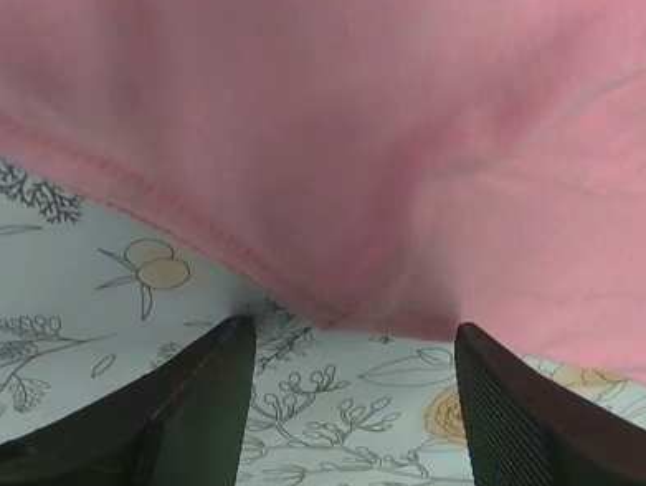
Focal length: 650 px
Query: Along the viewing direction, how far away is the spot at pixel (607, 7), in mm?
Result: ~100 millimeters
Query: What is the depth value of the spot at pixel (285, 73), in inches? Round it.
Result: ~4 inches
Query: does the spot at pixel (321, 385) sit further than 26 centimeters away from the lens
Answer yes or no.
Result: No
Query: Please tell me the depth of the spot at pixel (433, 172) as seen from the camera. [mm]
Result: ~120 millimeters
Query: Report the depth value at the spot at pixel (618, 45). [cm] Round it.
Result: ~10 centimeters
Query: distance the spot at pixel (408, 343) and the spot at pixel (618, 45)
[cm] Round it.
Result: ~8 centimeters
